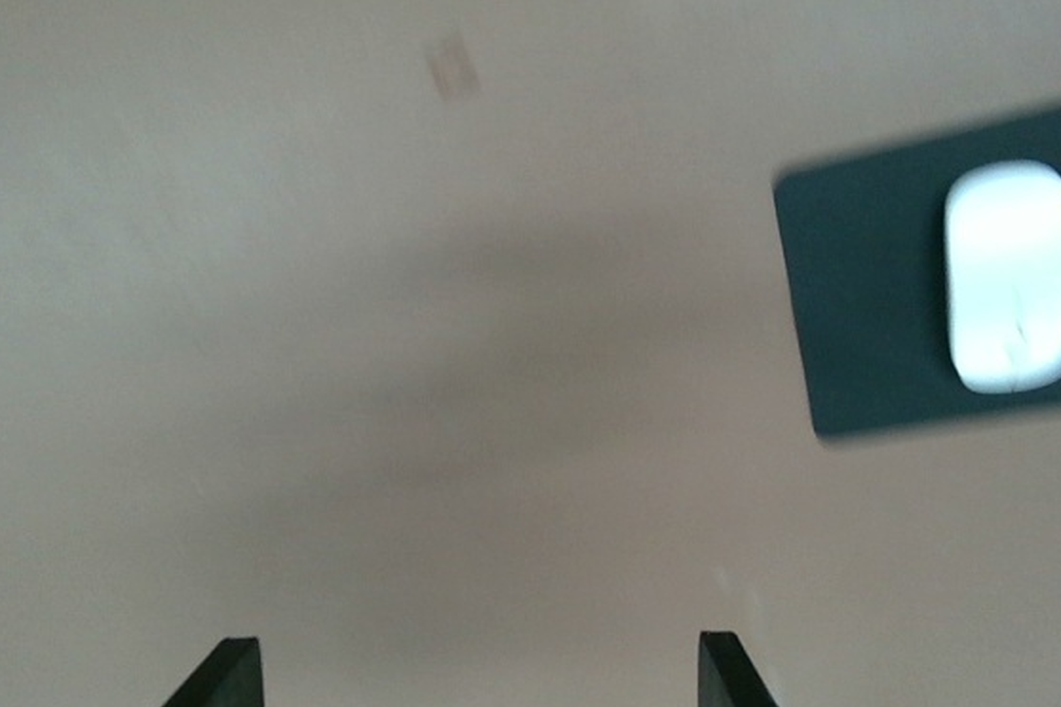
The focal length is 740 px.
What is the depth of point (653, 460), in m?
0.46
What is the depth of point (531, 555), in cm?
49.6
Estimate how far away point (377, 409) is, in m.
0.48
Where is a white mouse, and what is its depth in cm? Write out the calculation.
Pixel: (1012, 232)
Opposite edges: (1014, 162), (1014, 390)
Apparent size = 390 − 162 = 228 px
Real size ≈ 12.2 cm
Depth = focal length × real size / apparent size = 740 × 12.2 / 228 = 39.6 cm
